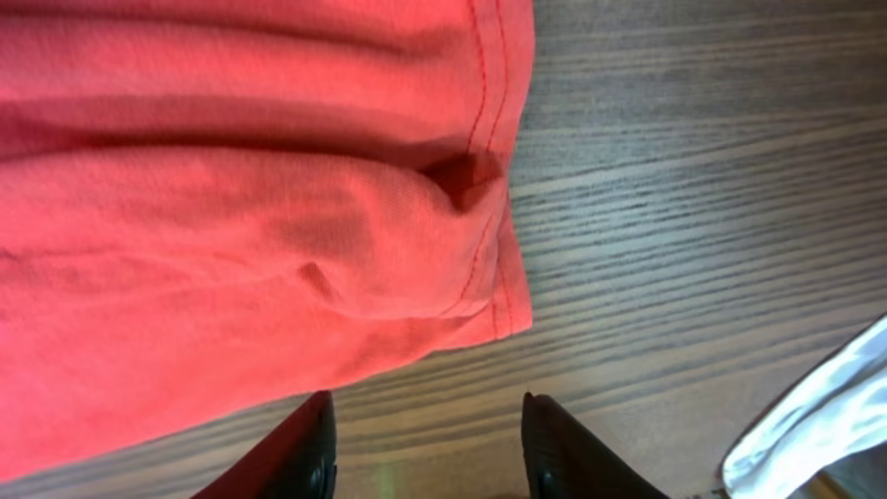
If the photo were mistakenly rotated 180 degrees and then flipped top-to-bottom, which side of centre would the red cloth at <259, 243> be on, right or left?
Right
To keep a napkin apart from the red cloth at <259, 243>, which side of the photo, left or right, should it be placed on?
Right
